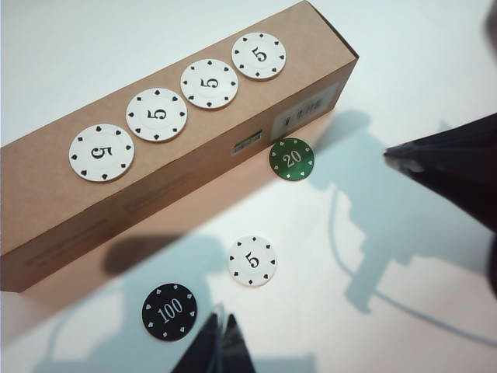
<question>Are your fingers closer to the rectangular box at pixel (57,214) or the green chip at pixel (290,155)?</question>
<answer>the rectangular box</answer>
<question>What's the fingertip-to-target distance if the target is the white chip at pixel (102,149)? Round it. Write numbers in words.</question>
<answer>sixteen centimetres</answer>
